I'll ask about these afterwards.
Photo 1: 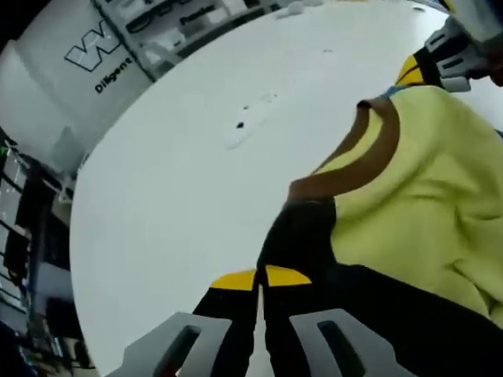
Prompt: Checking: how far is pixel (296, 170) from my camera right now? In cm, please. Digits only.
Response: 16.8

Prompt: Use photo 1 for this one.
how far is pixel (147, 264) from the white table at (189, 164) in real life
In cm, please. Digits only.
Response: 13.5

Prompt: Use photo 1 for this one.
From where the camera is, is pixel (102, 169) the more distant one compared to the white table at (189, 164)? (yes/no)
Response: Yes.

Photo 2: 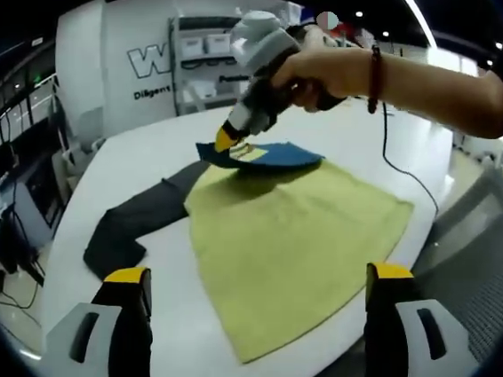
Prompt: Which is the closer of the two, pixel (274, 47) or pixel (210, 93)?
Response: pixel (274, 47)

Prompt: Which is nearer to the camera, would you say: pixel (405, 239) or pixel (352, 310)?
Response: pixel (352, 310)

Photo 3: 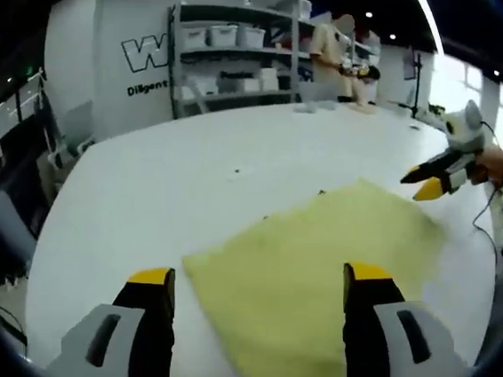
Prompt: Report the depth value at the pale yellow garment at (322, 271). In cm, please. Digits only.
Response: 19.0

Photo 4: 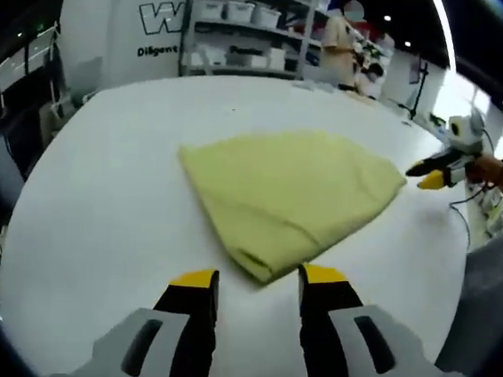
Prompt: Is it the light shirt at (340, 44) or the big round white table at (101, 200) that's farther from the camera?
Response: light shirt

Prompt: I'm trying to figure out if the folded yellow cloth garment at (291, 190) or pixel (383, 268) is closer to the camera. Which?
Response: pixel (383, 268)

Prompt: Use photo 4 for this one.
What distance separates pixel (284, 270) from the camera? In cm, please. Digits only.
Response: 14.3

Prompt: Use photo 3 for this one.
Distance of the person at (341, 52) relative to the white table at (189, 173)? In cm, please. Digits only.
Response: 163.0

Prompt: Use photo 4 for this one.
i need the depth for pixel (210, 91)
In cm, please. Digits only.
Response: 56.4

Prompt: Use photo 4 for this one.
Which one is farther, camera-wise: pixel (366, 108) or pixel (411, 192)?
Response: pixel (366, 108)

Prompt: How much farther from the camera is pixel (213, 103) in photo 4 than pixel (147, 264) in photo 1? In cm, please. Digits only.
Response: 27.9

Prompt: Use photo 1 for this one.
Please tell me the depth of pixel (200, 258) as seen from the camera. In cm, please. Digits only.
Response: 16.2

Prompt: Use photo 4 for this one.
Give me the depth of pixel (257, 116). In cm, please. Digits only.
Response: 41.6

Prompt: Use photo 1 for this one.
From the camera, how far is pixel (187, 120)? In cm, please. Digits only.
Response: 29.0

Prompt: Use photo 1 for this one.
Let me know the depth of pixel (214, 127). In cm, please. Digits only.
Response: 24.9

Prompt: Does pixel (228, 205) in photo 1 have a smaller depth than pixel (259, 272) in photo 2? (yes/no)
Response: Yes.

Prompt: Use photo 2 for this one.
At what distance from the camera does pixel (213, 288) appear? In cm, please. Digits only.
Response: 19.1

